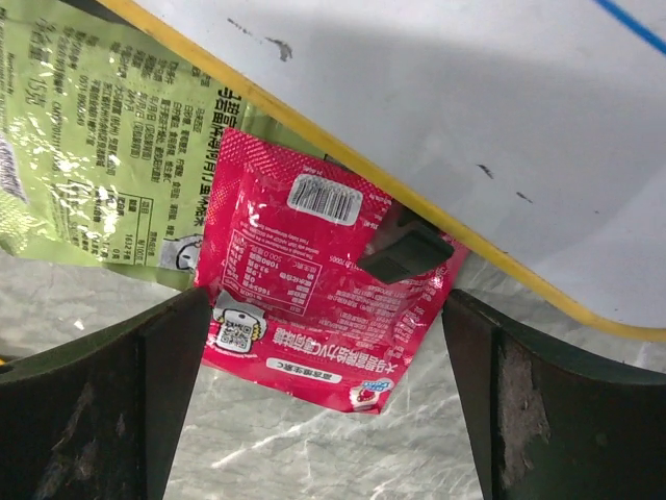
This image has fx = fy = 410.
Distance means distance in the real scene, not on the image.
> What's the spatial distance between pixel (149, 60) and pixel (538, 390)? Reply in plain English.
The direct distance between pixel (149, 60) and pixel (538, 390) works out to 0.12 m.
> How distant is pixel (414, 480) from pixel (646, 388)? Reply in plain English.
The vector from pixel (646, 388) to pixel (414, 480) has a length of 0.18 m.
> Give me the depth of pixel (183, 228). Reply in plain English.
Pixel (183, 228) has a depth from the camera of 0.14 m.
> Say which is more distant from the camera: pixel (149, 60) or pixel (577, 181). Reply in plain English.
Of pixel (149, 60) and pixel (577, 181), the one sitting further away is pixel (149, 60).
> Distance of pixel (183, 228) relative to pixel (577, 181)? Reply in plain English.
Measured point to point, pixel (577, 181) and pixel (183, 228) are 0.12 m apart.
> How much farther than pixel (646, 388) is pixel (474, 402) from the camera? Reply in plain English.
The offset in depth of pixel (474, 402) relative to pixel (646, 388) is 0.06 m.
